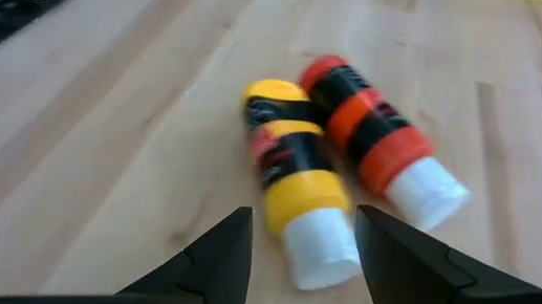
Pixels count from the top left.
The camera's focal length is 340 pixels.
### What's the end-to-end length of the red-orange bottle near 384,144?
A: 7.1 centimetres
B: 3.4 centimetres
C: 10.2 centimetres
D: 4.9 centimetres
C: 10.2 centimetres

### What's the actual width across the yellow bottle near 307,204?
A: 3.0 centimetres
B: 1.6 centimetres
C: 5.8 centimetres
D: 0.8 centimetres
A: 3.0 centimetres

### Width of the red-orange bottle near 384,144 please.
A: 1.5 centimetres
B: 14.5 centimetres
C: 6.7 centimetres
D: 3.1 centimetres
D: 3.1 centimetres

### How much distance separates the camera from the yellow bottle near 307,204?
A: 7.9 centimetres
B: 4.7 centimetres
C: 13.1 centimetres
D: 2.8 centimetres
C: 13.1 centimetres

